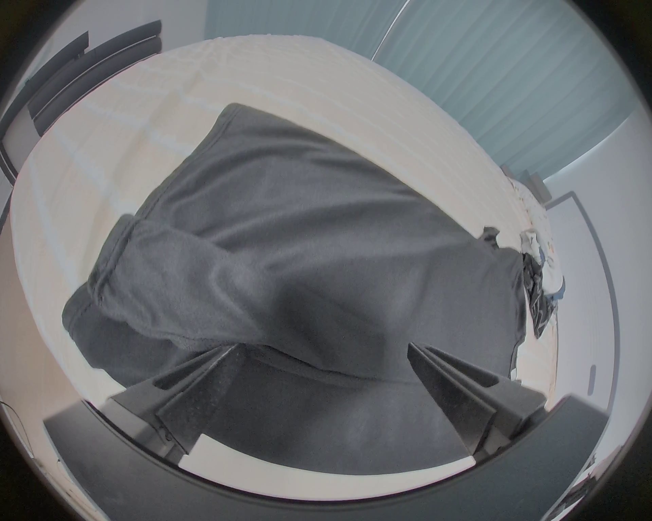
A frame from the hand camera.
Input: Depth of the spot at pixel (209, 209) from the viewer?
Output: It's 11.3 cm away.
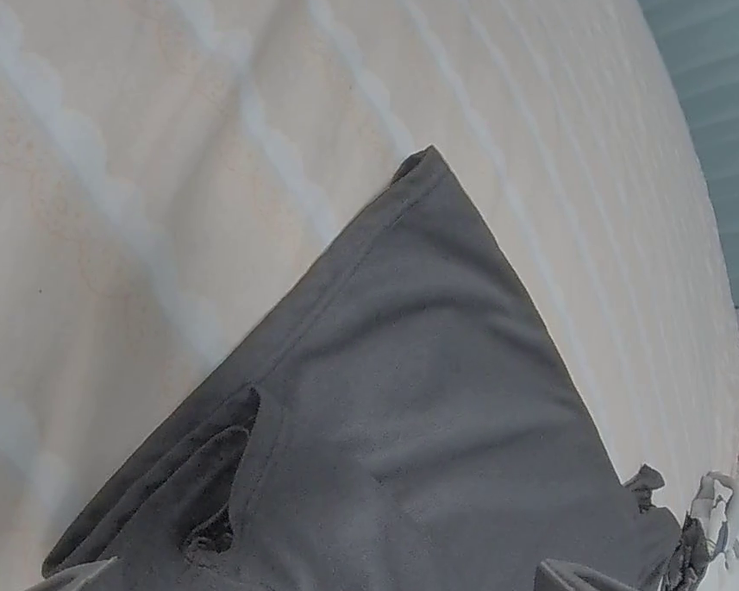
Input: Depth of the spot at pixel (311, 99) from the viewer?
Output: It's 20.6 cm away.
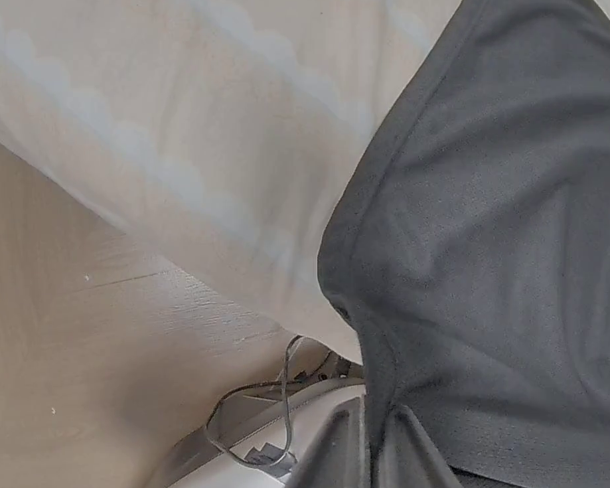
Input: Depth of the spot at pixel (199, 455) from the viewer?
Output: It's 41.5 cm away.
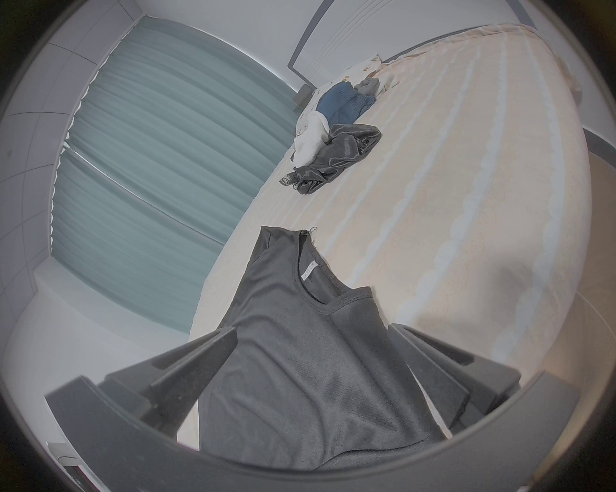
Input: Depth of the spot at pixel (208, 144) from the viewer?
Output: It's 122.9 cm away.
